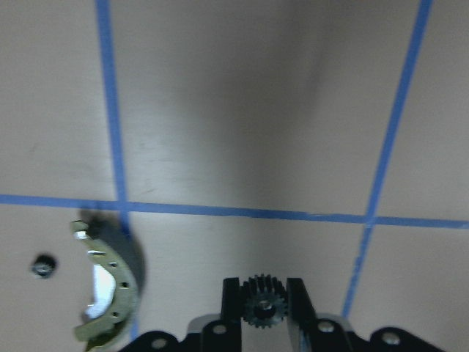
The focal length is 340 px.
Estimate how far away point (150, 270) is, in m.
0.353
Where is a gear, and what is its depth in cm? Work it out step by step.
Pixel: (264, 292)
Endpoints: (264, 275), (265, 326)
Size in the image = sqrt((265 - 264)**2 + (326 - 275)**2) = 51 px
Physical size ~ 2.3 cm
Distance from the camera = focal length * physical size / size in the image = 340 * 2.3 / 51 = 15.3 cm
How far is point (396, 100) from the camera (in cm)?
28.5
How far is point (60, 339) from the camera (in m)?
0.393
